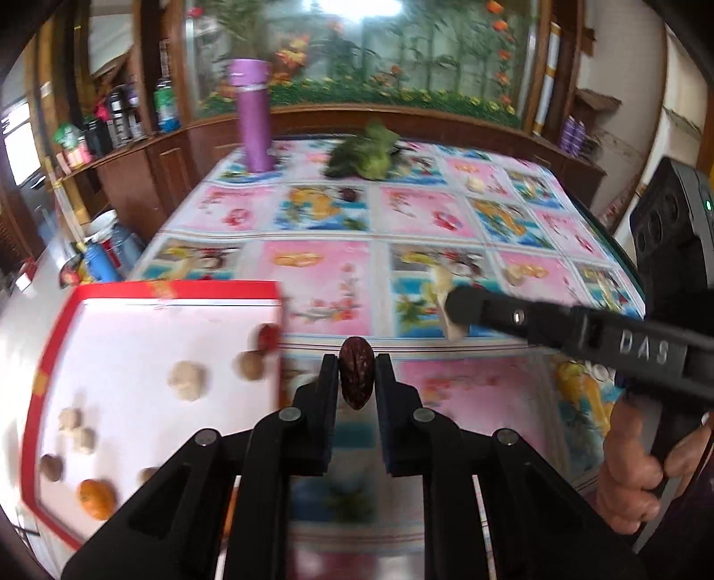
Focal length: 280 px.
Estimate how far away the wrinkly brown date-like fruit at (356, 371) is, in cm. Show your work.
True size ≈ 3.3 cm
Edges: (356, 336), (356, 409)
Size in the image = 409 - 336 = 73 px
Depth = focal length · true size / size in the image = 280 · 3.3 / 73 = 12.7 cm
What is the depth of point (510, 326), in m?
0.103
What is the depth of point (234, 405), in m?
0.176
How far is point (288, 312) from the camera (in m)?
0.244
